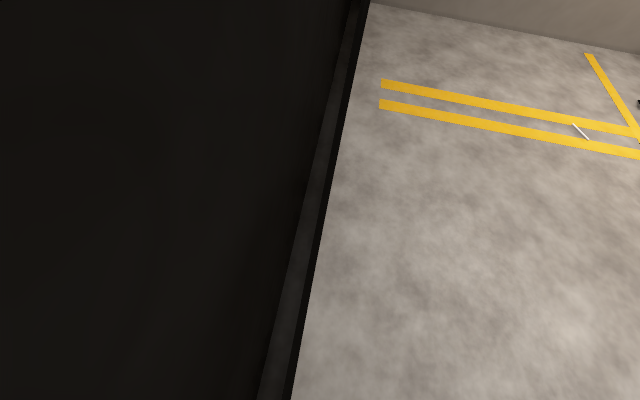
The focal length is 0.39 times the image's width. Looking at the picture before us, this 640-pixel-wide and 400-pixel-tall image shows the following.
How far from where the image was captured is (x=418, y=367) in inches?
47.08

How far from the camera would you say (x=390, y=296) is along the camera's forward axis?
4.409 ft

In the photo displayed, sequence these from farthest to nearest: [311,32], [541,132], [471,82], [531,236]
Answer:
[471,82] > [541,132] > [531,236] > [311,32]

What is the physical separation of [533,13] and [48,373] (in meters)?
4.12

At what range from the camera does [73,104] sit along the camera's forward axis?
0.10 meters

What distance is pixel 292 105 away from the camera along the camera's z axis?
0.57m

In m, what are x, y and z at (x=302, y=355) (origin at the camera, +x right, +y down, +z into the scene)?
(-0.077, 0.688, 1.175)

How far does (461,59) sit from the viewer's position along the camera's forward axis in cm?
254.8

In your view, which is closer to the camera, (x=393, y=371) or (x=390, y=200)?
(x=393, y=371)

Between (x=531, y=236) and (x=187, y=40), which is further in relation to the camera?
(x=531, y=236)

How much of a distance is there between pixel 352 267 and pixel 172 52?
1.35m

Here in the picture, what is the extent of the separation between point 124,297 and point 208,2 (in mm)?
193

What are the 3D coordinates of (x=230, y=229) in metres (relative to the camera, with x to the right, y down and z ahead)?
(-0.107, 0.035, 0.318)

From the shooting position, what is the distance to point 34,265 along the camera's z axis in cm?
9.8

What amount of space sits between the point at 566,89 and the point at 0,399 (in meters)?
3.54

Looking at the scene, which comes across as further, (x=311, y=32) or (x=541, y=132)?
(x=541, y=132)

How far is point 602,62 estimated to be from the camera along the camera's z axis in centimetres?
278.9

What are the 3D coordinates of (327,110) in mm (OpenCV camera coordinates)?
(56, -674, 1999)

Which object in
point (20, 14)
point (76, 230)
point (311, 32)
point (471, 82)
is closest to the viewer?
point (20, 14)

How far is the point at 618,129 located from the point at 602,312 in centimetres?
175.4

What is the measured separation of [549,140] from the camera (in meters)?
2.07

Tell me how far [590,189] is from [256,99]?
249.1cm

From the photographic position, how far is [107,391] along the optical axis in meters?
0.15
